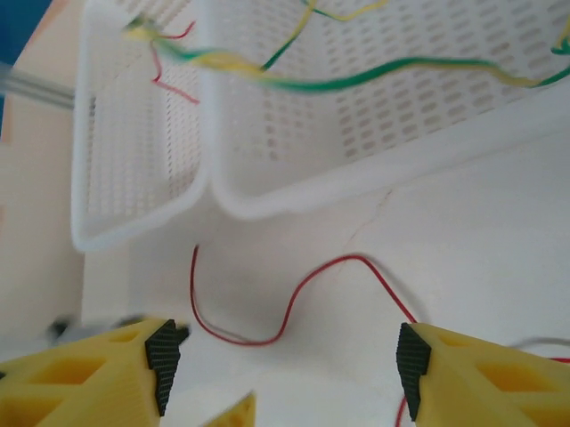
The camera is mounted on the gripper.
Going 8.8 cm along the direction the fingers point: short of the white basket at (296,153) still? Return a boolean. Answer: true
